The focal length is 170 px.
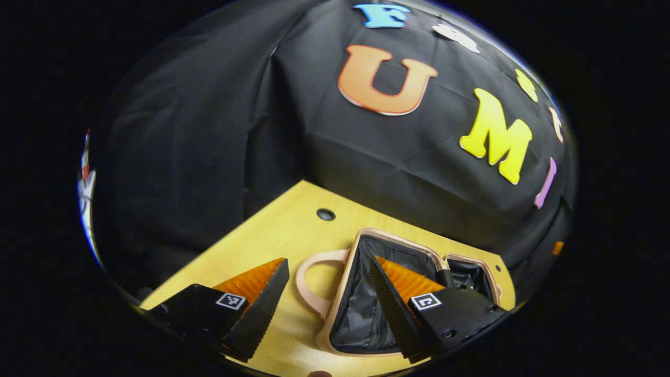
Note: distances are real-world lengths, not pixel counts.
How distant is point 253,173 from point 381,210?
0.466 m

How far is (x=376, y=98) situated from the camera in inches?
15.59

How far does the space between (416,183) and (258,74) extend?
2.012 feet

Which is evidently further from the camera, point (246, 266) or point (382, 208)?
point (382, 208)

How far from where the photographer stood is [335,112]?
1.431 feet

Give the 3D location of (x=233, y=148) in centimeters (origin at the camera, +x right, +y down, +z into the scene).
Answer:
(-29.1, -13.8, 40.4)

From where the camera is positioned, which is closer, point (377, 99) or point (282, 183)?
point (377, 99)

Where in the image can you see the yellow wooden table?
(272, 235)

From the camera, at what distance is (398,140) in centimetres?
43.0

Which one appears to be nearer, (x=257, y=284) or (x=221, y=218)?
(x=257, y=284)

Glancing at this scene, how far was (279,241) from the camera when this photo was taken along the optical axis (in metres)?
0.303

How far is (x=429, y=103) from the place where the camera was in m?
0.362

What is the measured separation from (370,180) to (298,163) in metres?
0.243

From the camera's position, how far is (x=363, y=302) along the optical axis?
0.194 meters

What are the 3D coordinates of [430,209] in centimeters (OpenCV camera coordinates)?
(31.9, 7.3, 48.1)

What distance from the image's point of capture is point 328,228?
388 millimetres

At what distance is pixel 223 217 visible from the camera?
46.7 centimetres

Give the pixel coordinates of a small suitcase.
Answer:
(356, 319)

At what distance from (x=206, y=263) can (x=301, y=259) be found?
0.580ft
